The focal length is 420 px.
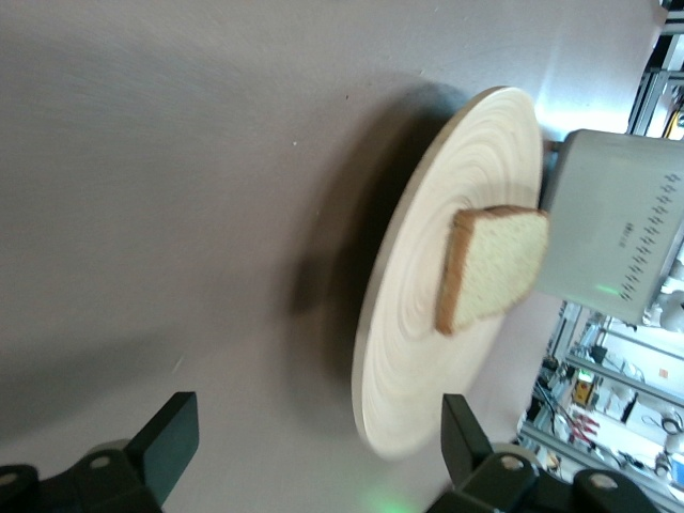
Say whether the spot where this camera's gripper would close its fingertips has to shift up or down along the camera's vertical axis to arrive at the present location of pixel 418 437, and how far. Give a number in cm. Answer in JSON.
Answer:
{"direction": "down", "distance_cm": 11.1}

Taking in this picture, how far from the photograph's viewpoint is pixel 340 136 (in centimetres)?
22.3

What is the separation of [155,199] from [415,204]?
0.127 m

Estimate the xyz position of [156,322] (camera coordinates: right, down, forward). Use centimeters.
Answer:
(-7.7, 2.5, 16.9)

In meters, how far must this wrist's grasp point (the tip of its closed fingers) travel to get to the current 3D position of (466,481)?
0.077

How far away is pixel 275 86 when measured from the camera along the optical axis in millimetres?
179

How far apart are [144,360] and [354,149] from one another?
0.152m

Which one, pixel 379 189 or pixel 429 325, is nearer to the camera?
pixel 379 189

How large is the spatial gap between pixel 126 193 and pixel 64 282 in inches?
1.41

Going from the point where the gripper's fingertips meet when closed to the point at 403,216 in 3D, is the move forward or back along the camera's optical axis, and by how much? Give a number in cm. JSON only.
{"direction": "forward", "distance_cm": 5.2}

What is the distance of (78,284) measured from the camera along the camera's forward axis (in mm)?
141

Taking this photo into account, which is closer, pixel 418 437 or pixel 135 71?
pixel 135 71

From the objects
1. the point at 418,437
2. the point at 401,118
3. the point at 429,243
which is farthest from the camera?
the point at 418,437

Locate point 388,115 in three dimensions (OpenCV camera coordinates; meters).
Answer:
(0.026, -0.088, 0.251)

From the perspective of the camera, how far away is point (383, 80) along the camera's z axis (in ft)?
0.778

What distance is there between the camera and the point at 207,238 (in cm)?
17.6

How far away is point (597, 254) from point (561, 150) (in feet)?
0.496

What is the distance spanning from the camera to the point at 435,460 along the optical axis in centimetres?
59.9

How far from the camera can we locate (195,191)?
0.165m

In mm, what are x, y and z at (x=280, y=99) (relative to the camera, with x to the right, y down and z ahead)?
(-29, -72, 184)

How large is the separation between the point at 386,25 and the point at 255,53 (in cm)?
9.3

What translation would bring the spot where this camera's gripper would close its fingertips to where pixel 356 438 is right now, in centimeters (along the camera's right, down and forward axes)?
(2.0, 9.2, 19.4)

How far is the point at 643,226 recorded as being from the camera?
516 mm

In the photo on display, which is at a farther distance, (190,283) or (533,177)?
(533,177)

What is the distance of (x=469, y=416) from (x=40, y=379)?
14.4 cm

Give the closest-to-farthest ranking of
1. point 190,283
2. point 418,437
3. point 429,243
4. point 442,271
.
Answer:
point 190,283 < point 429,243 < point 442,271 < point 418,437

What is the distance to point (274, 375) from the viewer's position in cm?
24.1
